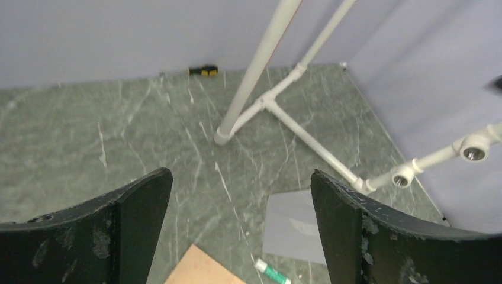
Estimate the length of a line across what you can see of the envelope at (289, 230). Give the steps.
Actual span: about 14.9 cm
Edge pixels: (283, 192), (294, 259)
Span in the image = sqrt((294 - 283)^2 + (259 - 192)^2) = 68 px
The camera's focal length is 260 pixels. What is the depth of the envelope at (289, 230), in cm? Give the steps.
Depth = focal length * actual span / span in the image = 260 * 14.9 / 68 = 57.0 cm
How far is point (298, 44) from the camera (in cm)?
78.7
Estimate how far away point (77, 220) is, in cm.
7.4
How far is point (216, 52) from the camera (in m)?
0.688
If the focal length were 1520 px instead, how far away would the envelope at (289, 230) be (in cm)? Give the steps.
Depth = focal length * actual span / span in the image = 1520 * 14.9 / 68 = 333.1 cm
